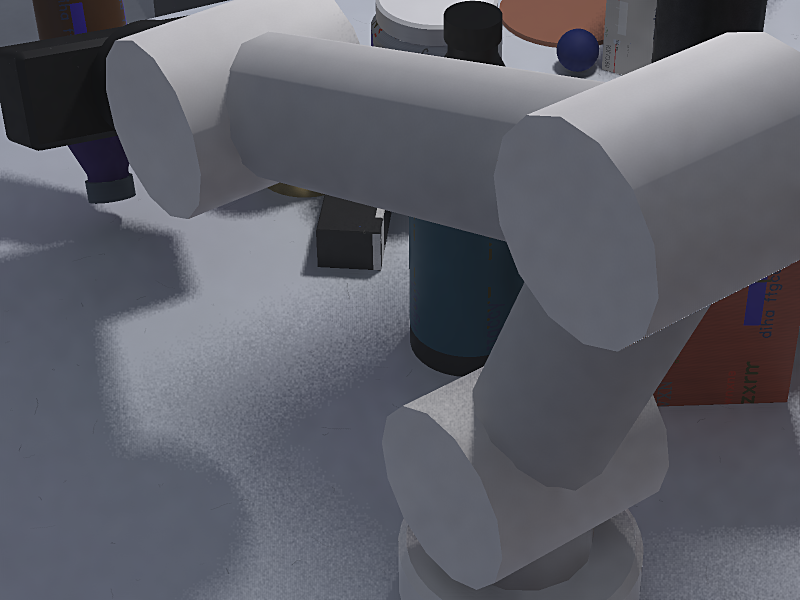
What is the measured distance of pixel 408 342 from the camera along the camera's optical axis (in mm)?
1036

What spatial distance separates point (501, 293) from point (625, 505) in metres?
0.19

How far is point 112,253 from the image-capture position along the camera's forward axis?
43.59 inches

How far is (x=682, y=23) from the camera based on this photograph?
108.2 centimetres

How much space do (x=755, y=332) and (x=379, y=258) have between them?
24.4 cm

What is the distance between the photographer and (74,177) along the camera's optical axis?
1.17 meters

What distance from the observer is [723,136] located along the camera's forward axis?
0.62 metres

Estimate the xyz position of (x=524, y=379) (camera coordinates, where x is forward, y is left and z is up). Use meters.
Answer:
(0.732, -0.051, -0.033)

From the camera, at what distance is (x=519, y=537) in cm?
77.9

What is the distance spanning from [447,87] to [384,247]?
39.1 centimetres

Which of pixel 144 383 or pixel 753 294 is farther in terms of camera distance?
pixel 144 383

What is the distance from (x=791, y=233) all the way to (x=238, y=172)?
11.63 inches

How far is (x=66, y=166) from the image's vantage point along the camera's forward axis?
1184mm

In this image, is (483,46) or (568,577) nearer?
(568,577)

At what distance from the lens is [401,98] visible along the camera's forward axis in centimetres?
73.0

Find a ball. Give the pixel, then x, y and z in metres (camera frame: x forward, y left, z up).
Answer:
[577,50], at (1.252, -0.125, 0.176)

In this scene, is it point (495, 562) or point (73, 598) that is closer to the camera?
point (495, 562)

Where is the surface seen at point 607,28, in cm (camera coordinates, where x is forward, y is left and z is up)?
(125.2, -14.6, 19.1)
